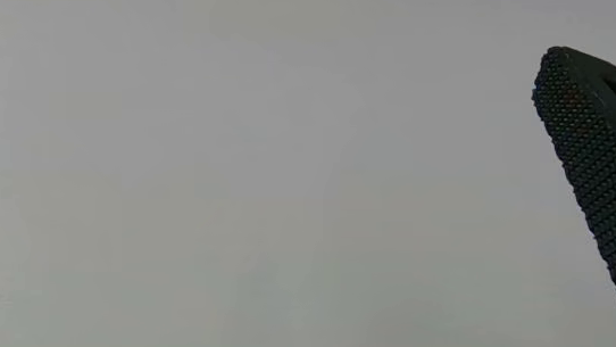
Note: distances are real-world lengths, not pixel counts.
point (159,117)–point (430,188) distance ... 12.5 cm.
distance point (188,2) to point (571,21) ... 21.3 cm.
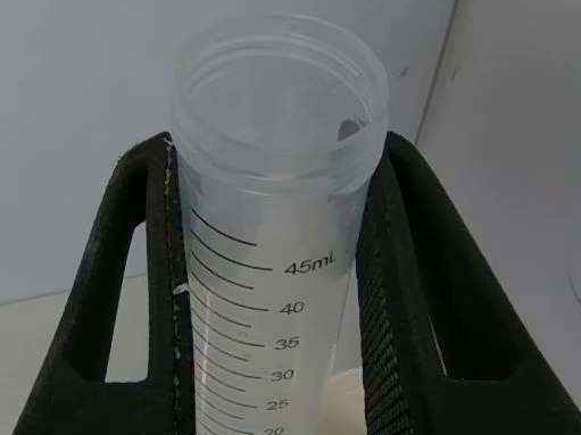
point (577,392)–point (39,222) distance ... 26.5 cm.
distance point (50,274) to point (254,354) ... 26.0 cm.
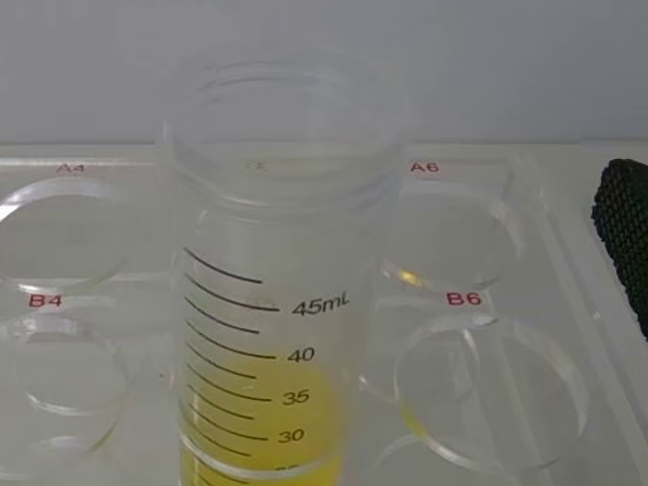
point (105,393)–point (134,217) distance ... 7.3 cm.
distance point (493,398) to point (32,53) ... 17.6 cm.
